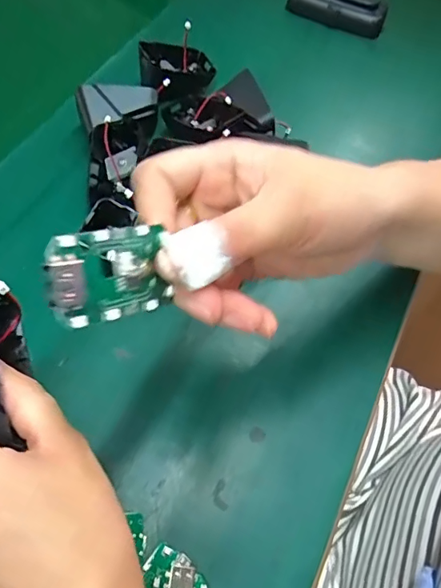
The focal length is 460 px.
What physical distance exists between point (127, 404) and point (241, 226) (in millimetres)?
267

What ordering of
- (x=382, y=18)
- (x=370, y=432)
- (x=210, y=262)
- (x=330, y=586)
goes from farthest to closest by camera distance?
1. (x=382, y=18)
2. (x=370, y=432)
3. (x=330, y=586)
4. (x=210, y=262)

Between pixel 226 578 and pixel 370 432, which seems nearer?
pixel 226 578

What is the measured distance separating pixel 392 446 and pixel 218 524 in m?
0.16

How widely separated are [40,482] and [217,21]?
67.1 centimetres

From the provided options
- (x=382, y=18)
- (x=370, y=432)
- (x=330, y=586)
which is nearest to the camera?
(x=330, y=586)

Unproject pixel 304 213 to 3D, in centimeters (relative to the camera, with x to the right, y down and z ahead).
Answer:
(3.3, -3.2, 18.8)

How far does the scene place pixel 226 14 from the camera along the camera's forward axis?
25.58 inches

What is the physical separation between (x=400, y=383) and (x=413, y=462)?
0.08 metres

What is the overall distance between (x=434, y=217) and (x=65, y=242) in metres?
0.20

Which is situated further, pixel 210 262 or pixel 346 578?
pixel 346 578

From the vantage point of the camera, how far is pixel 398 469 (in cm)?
40.0

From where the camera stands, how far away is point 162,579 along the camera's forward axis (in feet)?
0.78

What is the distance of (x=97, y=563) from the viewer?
15.9 cm

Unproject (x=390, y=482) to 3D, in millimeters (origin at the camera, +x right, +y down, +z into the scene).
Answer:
(145, 162, 396)

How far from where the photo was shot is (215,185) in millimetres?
201

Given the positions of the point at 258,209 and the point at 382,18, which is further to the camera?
the point at 382,18

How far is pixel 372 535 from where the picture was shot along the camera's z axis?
0.37 meters

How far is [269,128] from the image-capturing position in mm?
396

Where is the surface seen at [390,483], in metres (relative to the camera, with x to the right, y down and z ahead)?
(0.145, 0.163, 0.396)

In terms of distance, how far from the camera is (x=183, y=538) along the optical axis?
1.193 ft

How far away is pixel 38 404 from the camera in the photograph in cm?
18.2

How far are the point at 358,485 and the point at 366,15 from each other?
0.49m
